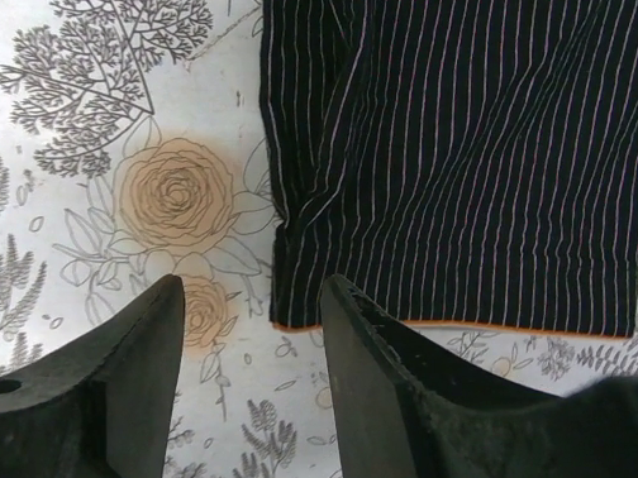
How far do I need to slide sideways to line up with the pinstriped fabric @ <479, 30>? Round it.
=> 8 centimeters right
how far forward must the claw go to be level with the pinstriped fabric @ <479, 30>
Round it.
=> 9 centimeters
